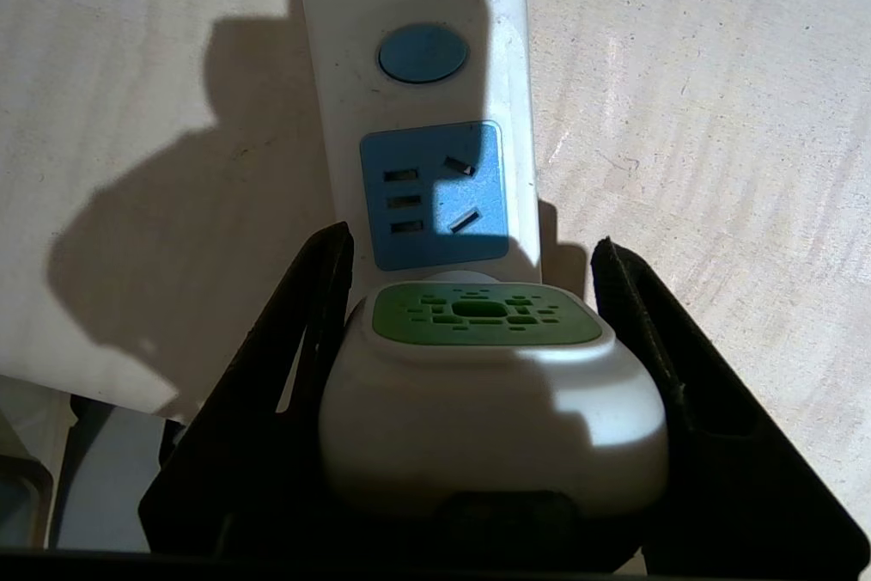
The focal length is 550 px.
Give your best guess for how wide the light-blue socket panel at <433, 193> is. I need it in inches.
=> 1.2 in
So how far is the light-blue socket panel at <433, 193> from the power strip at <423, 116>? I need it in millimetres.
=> 17 mm
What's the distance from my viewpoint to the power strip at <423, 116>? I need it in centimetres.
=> 12.0 cm
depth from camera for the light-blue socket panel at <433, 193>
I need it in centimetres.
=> 12.1 cm
